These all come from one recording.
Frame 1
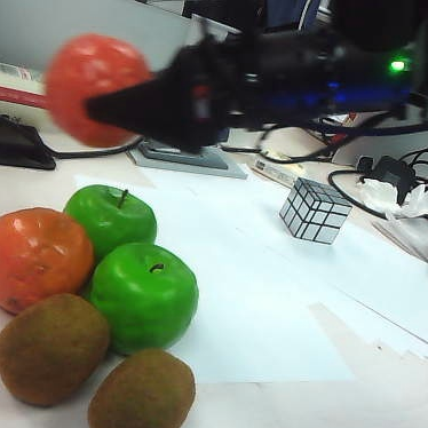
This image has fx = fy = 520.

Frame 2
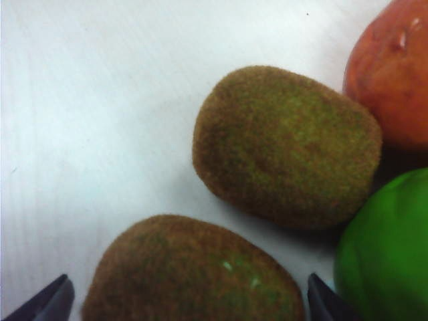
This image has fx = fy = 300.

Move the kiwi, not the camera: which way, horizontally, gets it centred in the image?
left
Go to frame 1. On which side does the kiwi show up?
left
